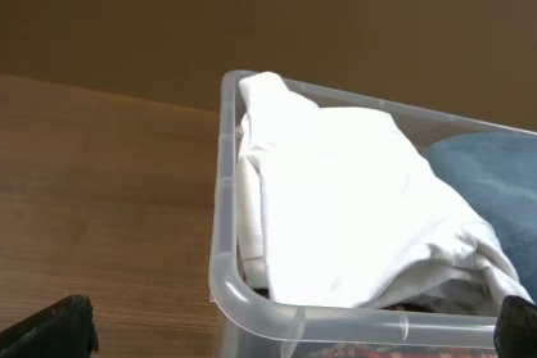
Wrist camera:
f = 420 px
**Question:** Do you see a white cloth anywhere? True or false?
**Answer:** True.

